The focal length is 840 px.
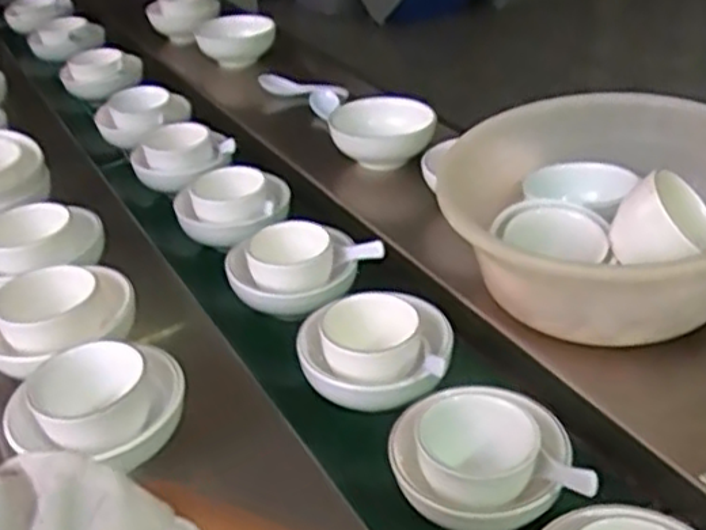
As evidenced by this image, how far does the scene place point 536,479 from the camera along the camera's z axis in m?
0.528

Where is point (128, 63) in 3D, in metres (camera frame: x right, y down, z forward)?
(-0.340, -0.306, 1.274)

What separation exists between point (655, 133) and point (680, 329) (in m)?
0.206

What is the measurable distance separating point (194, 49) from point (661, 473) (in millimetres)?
1033

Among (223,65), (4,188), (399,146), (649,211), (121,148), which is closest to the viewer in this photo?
(649,211)

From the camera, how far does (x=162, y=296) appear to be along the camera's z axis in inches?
39.88

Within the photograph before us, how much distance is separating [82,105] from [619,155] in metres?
0.811

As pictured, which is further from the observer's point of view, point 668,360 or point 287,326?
point 287,326

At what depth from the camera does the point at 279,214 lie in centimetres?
81.4

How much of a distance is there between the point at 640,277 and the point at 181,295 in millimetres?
592

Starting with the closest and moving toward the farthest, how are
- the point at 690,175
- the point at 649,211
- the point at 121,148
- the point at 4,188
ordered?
1. the point at 649,211
2. the point at 690,175
3. the point at 4,188
4. the point at 121,148

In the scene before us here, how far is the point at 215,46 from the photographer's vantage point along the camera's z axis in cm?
126.1

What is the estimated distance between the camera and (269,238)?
76.7 cm

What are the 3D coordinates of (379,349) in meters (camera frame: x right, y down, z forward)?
(0.020, 0.063, 0.624)

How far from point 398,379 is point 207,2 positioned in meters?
0.964

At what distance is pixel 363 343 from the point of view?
630 millimetres

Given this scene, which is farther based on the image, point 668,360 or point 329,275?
point 329,275

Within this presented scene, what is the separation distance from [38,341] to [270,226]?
0.827 ft

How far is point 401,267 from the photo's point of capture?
72.2 cm

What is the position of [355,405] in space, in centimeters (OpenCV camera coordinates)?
(0.2, 10.4, 61.8)

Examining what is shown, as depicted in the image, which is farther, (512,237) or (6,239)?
(6,239)

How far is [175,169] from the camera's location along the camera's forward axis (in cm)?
93.2

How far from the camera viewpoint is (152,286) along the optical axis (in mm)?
1013
